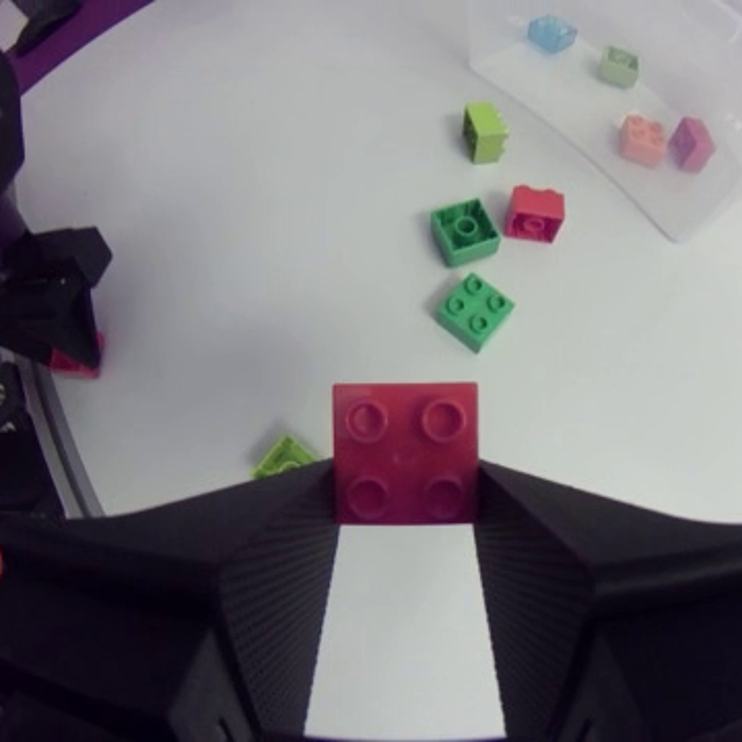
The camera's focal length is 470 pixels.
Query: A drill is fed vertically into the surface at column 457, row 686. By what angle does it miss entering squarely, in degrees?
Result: 0 degrees
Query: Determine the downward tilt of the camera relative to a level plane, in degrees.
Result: 74 degrees
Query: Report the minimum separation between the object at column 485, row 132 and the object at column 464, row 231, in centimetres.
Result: 4.4 centimetres
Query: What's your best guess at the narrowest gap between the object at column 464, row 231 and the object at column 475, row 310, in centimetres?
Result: 1.4 centimetres
